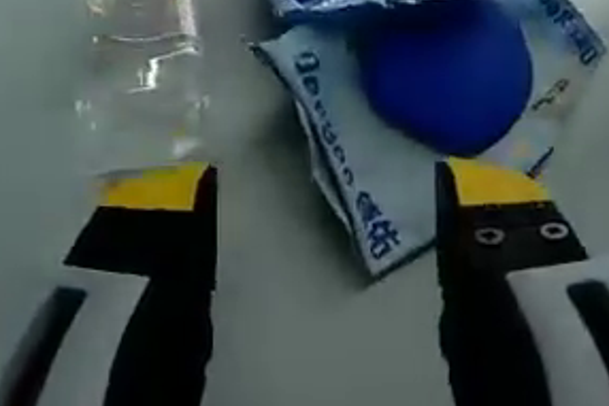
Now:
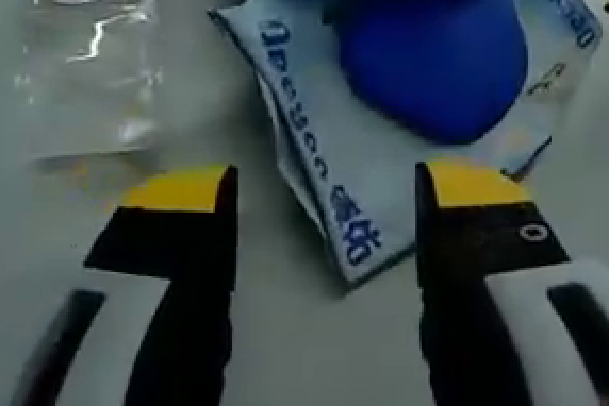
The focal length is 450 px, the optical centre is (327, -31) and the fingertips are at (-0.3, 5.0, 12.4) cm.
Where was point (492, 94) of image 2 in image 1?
[499, 110]
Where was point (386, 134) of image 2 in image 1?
[403, 148]
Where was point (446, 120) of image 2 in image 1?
[456, 134]
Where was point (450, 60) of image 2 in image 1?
[460, 80]
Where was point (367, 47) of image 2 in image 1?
[387, 72]
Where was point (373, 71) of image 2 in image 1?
[393, 92]
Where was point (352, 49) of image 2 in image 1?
[374, 74]
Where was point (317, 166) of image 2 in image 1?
[345, 175]
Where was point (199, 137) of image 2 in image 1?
[237, 151]
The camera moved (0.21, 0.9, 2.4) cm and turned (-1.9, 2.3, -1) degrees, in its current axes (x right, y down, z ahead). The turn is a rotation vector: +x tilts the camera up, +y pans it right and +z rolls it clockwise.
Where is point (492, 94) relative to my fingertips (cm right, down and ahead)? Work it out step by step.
Same point in image 1: (499, 110)
Lens distortion: too large to triangulate
Depth ≈ 18.6 cm
Right of the camera ≈ 7.4 cm
Down from the camera ≈ 5.6 cm
From the fingertips = (right, down, depth) − fingertips = (7.4, 5.6, 18.6) − (-0.3, 5.0, 12.4) = (7.7, 0.6, 6.2) cm
If I closed now, would that point be between the fingertips? no
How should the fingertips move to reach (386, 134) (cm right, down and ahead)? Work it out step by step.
Same point in image 1: (403, 148)
Lens distortion: too large to triangulate
Depth ≈ 16.3 cm
Right of the camera ≈ 2.3 cm
Down from the camera ≈ 6.3 cm
From the fingertips = (right, down, depth) − fingertips = (2.3, 6.3, 16.3) − (-0.3, 5.0, 12.4) = (2.6, 1.3, 3.9) cm
If I closed now, would that point be between the fingertips? no
